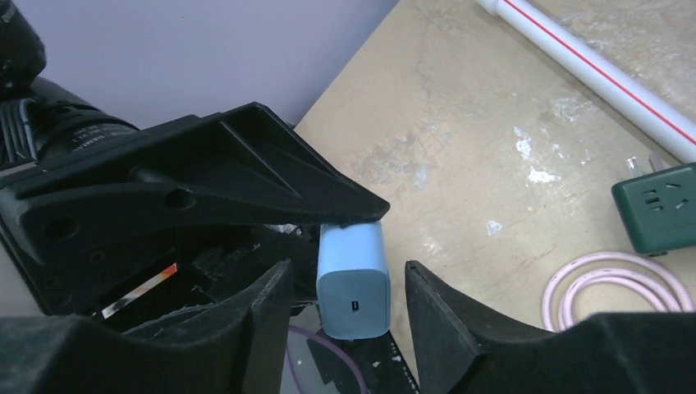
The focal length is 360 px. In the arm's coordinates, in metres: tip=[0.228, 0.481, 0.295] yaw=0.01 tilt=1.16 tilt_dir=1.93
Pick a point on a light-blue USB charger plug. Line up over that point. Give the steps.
Light-blue USB charger plug: at (354, 283)
Going straight down, the gripper lands at: (520, 276)
Offset right in the image ≈ 0.011 m (measured parallel to the ground, though from here the point appears left of the landing spot)
Offset up in the image ≈ -0.007 m
Image right, in the arm's axes = (cos(yaw), sin(yaw)) = (cos(0.01), sin(0.01)) = (1.000, 0.010)
Image up, in the arm's axes = (-sin(yaw), cos(yaw)) = (-0.010, 1.000)
Move = offset right × image right + offset up × image up = 0.011 × (1.000, 0.010) + (-0.007) × (-0.010, 1.000) = (0.011, -0.007) m
New position = tip + move = (0.228, 0.481) + (0.011, -0.007) = (0.239, 0.474) m
Length of the move = √(0.011² + (-0.007)²) = 0.013 m
Already lined up (within 0.02 m)? 0.013 < 0.02, so yes
